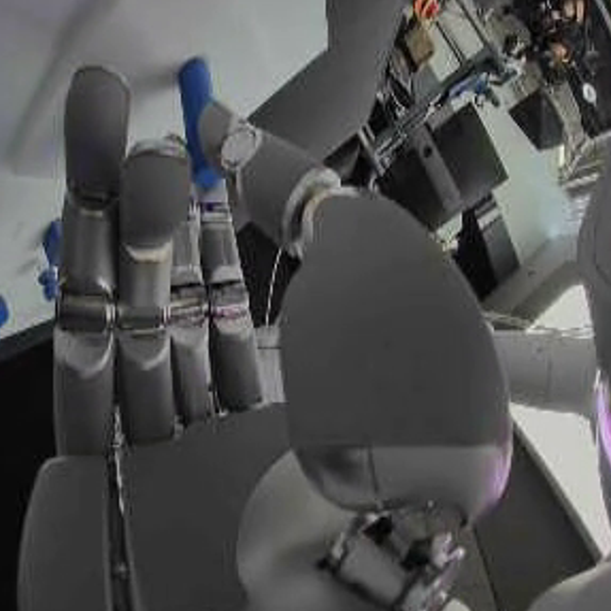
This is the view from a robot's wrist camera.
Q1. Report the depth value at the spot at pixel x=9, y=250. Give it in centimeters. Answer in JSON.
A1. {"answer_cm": 11.2}

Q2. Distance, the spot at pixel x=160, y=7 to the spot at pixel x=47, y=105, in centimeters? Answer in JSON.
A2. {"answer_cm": 5.4}

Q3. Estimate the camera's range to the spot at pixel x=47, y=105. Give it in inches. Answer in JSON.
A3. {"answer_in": 2.6}

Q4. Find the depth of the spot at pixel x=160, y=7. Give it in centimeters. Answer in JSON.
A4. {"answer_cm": 7.1}

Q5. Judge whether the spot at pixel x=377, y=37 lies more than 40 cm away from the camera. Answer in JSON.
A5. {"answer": false}

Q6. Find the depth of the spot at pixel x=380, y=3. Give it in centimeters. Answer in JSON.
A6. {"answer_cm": 17.6}

